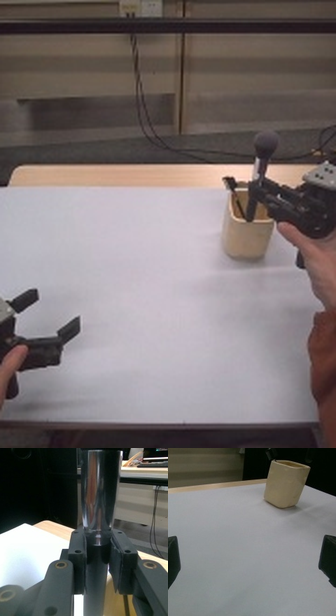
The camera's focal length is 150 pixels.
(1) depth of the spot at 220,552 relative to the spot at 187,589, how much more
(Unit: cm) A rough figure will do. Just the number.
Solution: 7
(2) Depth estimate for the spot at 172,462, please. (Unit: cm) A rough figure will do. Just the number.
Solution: 130
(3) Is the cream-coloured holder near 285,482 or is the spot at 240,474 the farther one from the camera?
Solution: spot at 240,474
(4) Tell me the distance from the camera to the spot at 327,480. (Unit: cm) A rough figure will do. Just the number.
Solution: 90
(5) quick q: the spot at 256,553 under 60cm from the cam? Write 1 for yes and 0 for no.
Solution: 1
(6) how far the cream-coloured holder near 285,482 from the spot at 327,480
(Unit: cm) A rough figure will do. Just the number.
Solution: 64
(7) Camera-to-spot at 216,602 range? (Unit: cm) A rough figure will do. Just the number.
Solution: 17
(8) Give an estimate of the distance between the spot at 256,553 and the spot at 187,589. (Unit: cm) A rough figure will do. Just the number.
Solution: 12
